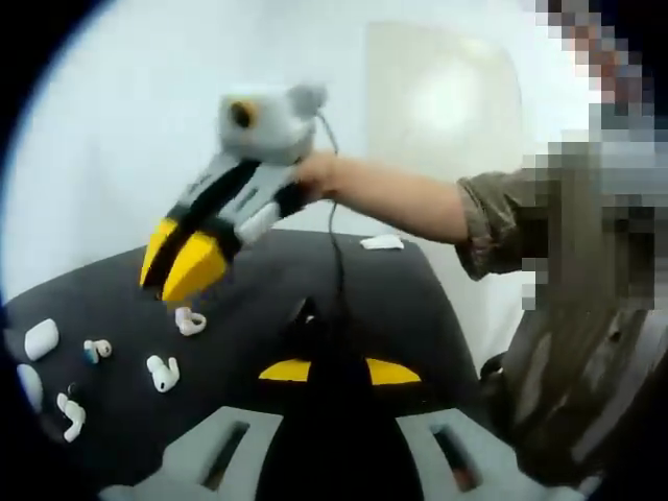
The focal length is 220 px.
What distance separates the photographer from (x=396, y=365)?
3.71 inches

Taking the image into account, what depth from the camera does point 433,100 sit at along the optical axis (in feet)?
1.727

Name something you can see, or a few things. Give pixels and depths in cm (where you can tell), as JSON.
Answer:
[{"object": "case", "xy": [43, 339]}, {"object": "black table", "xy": [375, 303], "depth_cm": 22.9}, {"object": "white earphone", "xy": [190, 321], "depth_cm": 14.6}, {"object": "black cable", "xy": [336, 251]}]

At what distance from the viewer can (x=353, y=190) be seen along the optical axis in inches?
8.93

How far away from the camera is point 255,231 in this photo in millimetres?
134

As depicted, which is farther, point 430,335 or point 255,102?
point 430,335

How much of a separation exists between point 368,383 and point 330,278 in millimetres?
217

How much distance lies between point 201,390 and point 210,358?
32 millimetres

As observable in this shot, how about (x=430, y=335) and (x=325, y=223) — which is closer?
(x=430, y=335)

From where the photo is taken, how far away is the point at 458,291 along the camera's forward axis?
2.169 ft

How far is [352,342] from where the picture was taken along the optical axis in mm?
159

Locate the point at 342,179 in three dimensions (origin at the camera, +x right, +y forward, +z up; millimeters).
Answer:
(2, 222, 81)

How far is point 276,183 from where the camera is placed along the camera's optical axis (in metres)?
0.147

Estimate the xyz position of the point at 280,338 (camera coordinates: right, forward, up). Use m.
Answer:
(-0.047, 0.158, -0.063)

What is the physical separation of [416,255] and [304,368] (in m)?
0.409

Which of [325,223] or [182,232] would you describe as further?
[325,223]

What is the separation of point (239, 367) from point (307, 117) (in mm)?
182

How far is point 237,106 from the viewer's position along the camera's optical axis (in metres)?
0.118
